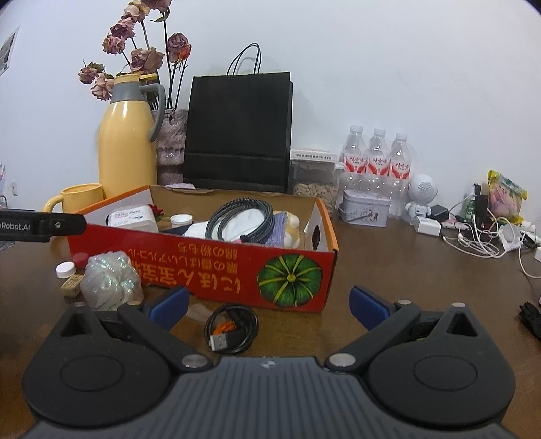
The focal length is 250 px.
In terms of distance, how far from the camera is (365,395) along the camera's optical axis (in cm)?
4.1

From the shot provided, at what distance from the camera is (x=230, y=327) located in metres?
0.20

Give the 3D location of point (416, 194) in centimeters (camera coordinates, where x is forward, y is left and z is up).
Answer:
(56.0, -37.2, 8.0)

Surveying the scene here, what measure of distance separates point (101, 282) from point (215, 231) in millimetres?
160

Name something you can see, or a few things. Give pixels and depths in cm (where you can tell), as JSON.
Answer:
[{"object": "cork", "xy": [72, 285], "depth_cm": 21.1}, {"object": "box", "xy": [298, 267], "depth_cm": 22.0}, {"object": "cable", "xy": [233, 328]}]

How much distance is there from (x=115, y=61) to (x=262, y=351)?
3.200ft

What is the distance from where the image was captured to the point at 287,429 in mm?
35

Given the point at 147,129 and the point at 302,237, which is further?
the point at 147,129

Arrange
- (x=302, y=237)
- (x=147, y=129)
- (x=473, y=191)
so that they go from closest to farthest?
(x=302, y=237)
(x=147, y=129)
(x=473, y=191)

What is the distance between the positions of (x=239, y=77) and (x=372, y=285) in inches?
20.24

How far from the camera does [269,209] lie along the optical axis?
0.30 m

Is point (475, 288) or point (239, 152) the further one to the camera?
point (239, 152)

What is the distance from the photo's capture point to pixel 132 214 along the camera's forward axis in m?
0.28

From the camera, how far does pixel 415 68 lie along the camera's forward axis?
509 millimetres

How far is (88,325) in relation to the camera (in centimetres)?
6.4

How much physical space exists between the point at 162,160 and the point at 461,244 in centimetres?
73.6

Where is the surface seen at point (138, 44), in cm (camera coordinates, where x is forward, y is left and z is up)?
(58.8, 43.7, 60.4)

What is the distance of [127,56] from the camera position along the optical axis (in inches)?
24.03
